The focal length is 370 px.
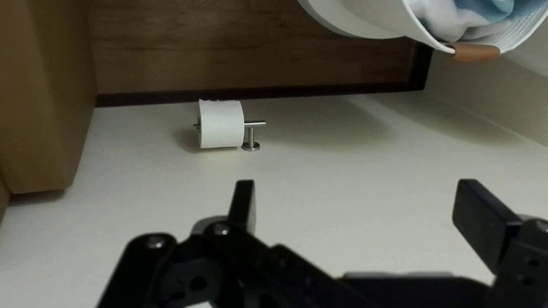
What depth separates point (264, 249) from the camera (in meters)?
0.099

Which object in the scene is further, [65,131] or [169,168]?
[169,168]

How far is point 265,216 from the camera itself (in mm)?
729

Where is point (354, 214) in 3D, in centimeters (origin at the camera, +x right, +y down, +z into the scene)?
(16.6, 12.5, 74.9)

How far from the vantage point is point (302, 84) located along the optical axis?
4.877 feet

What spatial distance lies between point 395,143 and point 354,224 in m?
0.445

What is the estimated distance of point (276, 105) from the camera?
130.6 centimetres

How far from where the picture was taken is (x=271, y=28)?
1365 millimetres

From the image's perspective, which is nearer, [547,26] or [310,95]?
[547,26]

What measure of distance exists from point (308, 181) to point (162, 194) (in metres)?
0.321

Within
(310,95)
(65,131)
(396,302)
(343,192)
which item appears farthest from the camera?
(310,95)

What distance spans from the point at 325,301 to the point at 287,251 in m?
0.021

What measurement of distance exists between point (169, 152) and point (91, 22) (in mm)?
556

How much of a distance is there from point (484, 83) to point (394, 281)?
138.6cm

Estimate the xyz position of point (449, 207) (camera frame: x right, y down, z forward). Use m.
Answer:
(0.381, 0.116, 0.787)

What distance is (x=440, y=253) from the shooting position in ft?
2.148

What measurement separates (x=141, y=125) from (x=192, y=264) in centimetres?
104.9

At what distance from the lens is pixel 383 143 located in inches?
42.25

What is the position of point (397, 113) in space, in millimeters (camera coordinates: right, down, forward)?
(440, -143, 1303)

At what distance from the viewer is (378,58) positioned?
60.98 inches

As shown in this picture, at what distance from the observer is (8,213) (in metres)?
0.699

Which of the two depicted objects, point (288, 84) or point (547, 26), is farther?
point (288, 84)

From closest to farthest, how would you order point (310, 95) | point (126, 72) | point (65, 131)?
point (65, 131) < point (126, 72) < point (310, 95)
